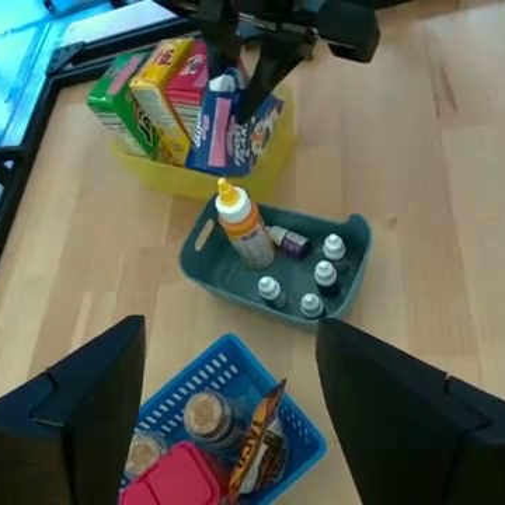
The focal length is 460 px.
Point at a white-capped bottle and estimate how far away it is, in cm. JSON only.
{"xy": [272, 295], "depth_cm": 39.6}
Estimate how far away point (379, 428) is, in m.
0.077
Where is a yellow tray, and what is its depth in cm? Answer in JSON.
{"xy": [181, 181], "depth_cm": 50.2}
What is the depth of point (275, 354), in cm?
40.1
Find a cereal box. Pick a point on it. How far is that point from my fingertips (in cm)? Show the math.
Where the fingertips would meet: pixel (230, 336), depth ≈ 11.0 cm
Cereal box: pixel (114, 104), depth ≈ 45.9 cm
Forward = object depth - fingertip depth = 45.9 - 11.0 = 34.9 cm
Right of the fingertips ≈ -8.5 cm
Down from the fingertips ≈ -17.4 cm
Total distance = sqrt(forward^2 + right^2 + down^2) = sqrt(34.9^2 + (-8.5)^2 + (-17.4)^2) = 39.9 cm
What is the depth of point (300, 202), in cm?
46.6
